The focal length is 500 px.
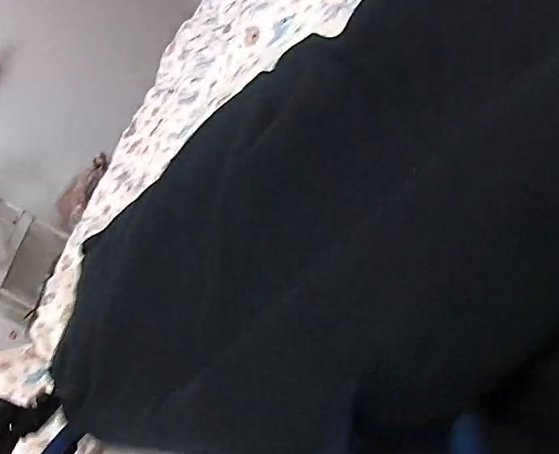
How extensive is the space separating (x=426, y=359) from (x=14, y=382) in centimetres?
66.0

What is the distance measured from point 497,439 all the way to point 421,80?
135 mm

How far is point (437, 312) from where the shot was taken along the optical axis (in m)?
0.117

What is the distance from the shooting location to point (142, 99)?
2.795m

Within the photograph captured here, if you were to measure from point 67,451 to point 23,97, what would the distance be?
2539 mm

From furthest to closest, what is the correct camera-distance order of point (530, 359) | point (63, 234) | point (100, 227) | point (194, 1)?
point (194, 1), point (63, 234), point (100, 227), point (530, 359)

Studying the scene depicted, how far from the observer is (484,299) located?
0.356 feet

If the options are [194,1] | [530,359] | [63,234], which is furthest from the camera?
[194,1]

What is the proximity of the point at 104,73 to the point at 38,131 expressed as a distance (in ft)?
1.763

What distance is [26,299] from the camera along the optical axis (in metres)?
2.012

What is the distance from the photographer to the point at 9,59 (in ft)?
7.717

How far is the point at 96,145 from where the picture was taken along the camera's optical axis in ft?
8.451

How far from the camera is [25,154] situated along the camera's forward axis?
7.666ft

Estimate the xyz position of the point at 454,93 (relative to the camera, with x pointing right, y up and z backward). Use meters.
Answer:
(0.059, 0.047, -0.162)

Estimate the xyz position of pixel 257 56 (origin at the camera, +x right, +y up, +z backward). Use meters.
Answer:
(-0.031, 0.187, -0.532)

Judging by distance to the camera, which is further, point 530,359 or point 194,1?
point 194,1

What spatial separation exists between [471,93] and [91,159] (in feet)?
8.661

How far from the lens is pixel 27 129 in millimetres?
2365

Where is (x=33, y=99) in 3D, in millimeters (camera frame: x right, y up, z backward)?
(-1353, 684, -2408)

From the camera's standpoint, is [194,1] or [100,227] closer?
[100,227]

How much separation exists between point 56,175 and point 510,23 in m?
2.591

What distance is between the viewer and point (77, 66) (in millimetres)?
2597
